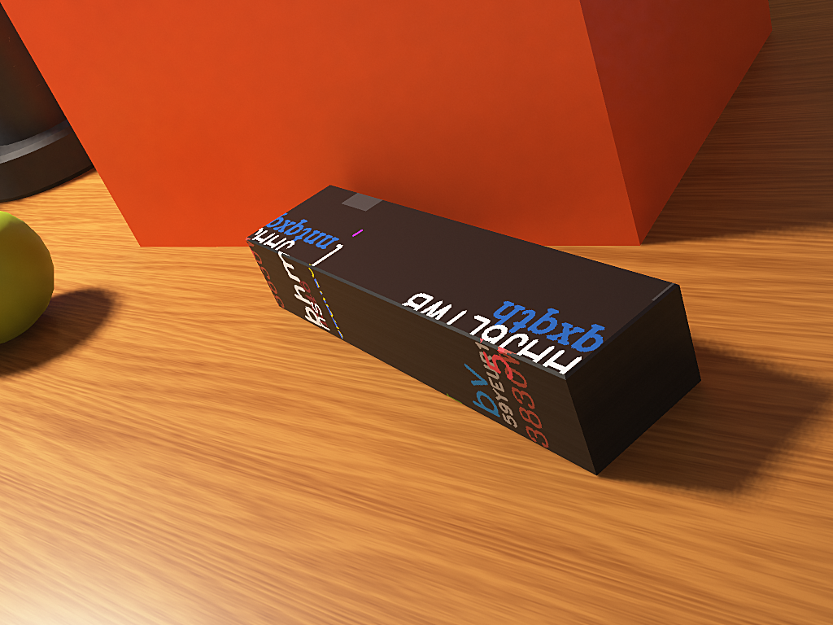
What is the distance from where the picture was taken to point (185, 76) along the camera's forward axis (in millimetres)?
419

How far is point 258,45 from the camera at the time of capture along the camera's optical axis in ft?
1.265

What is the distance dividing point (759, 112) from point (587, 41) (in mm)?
134

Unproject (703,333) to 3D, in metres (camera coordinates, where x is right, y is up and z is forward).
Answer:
(0.091, -0.007, 0.294)

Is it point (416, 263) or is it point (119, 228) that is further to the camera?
point (119, 228)

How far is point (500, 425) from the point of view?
0.291 metres

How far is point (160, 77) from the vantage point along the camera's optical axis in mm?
429

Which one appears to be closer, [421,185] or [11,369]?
[421,185]

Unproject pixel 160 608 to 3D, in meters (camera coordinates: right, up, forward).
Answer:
(-0.076, -0.088, 0.275)

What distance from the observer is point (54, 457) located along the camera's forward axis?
1.204 feet

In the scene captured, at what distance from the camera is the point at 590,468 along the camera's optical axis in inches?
10.17

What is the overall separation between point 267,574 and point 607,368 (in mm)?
116

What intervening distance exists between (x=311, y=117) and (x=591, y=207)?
128 mm

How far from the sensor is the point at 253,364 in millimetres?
375

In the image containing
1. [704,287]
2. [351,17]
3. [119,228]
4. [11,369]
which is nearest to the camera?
[704,287]

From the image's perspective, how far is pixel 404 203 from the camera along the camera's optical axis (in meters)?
0.399

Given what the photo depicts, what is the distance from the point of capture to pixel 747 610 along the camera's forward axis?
0.685ft

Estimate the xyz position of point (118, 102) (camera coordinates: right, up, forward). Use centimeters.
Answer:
(-14.7, 10.4, 45.6)

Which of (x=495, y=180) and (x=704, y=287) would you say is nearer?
(x=704, y=287)

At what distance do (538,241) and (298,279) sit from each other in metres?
0.098

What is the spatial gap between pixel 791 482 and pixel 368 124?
22.2 cm

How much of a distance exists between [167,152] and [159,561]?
23.5 cm

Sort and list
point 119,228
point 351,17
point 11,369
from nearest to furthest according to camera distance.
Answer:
point 351,17 < point 11,369 < point 119,228
